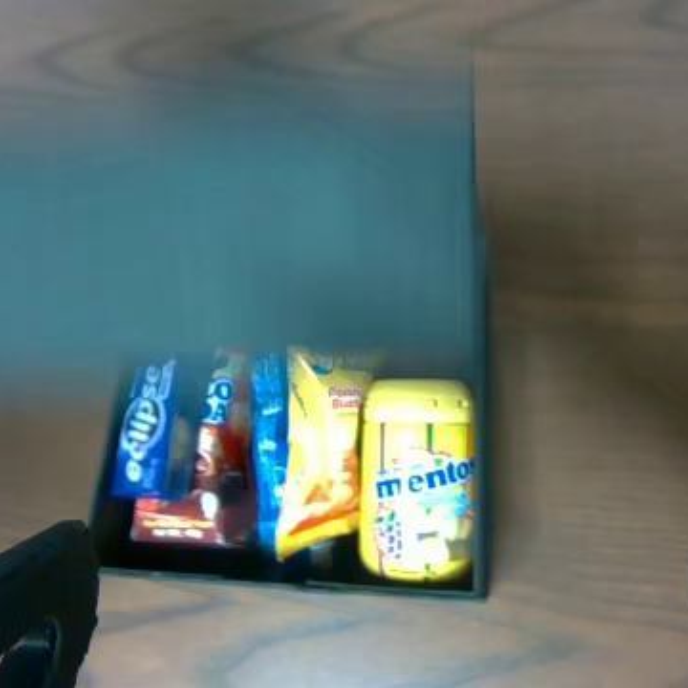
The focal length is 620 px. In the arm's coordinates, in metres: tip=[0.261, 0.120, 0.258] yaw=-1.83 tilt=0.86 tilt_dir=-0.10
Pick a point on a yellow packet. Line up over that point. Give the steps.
Yellow packet: at (327, 379)
Spot straight below the gripper: (478, 604)
Gap right in the image ≈ -0.068 m
Gap up in the image ≈ 0.105 m
Image right, in the arm's axes = (cos(yaw), sin(yaw)) = (cos(-1.83), sin(-1.83)) = (-0.256, -0.967)
Image up, in the arm's axes = (-sin(yaw), cos(yaw)) = (0.967, -0.256)
Move = gap right × image right + gap up × image up = -0.068 × (-0.256, -0.967) + 0.105 × (0.967, -0.256) = (0.119, 0.039) m
Target = tip + move = (0.261, 0.120) + (0.119, 0.039) = (0.380, 0.159) m
Length of the move = √(0.119² + 0.039²) = 0.125 m
Already lined up (within 0.02 m)? 0.125 ≥ 0.02, so no
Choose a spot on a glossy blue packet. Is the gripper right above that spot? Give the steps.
Glossy blue packet: at (153, 440)
Spot straight below the gripper: (478, 604)
Gap right in the image ≈ -0.165 m
Gap up in the image ≈ 0.078 m
Image right, in the arm's axes = (cos(yaw), sin(yaw)) = (cos(-1.83), sin(-1.83)) = (-0.256, -0.967)
Image up, in the arm's axes = (-sin(yaw), cos(yaw)) = (0.967, -0.256)
Move = gap right × image right + gap up × image up = -0.165 × (-0.256, -0.967) + 0.078 × (0.967, -0.256) = (0.118, 0.140) m
Target = tip + move = (0.261, 0.120) + (0.118, 0.140) = (0.379, 0.260) m
Length of the move = √(0.118² + 0.140²) = 0.183 m
Lined up (within 0.02 m)? 0.183 ≥ 0.02, so no
